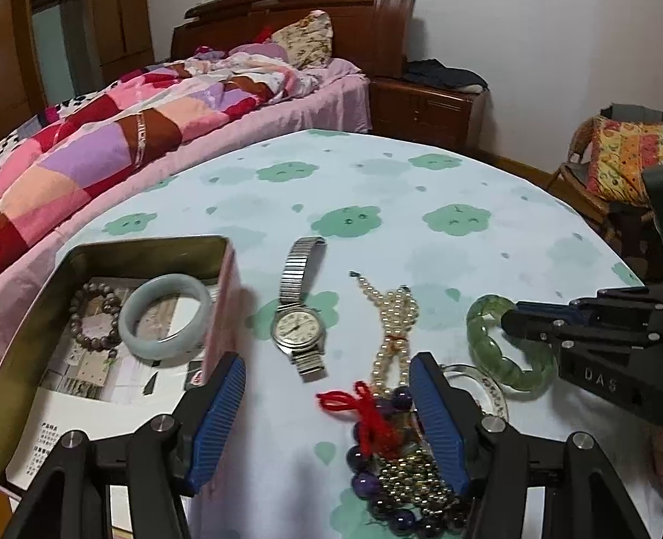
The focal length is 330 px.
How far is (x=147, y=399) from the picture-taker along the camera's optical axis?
0.557ft

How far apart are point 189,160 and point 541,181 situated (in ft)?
5.94

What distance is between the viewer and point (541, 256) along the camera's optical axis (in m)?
0.26

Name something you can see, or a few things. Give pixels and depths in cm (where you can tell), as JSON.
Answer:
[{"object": "box", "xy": [28, 332]}, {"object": "red tassel", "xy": [371, 418], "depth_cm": 15.2}, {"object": "green bangle", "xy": [490, 346]}, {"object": "pale bangle", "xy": [164, 316]}, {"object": "bead bracelet", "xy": [95, 314]}, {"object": "clear bangle", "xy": [489, 381]}]

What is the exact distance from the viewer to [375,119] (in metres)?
1.58

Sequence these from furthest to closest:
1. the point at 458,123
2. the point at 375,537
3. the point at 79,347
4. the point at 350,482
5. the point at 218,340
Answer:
the point at 458,123
the point at 79,347
the point at 218,340
the point at 350,482
the point at 375,537

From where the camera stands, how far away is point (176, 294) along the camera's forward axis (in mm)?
239

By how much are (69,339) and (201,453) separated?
8.45 inches

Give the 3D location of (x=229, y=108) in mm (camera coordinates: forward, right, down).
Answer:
(1029, -357, -569)

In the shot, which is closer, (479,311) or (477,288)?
(479,311)

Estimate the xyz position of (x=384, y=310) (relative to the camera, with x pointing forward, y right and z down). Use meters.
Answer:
(0.229, 0.037, 0.029)

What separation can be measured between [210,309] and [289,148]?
27.9cm

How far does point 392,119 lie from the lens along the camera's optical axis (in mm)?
1534

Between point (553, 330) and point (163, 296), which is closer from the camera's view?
point (553, 330)

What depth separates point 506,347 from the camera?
198mm

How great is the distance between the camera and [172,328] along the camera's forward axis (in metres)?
0.21

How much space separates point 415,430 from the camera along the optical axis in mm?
155

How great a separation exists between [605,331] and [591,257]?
17.8cm
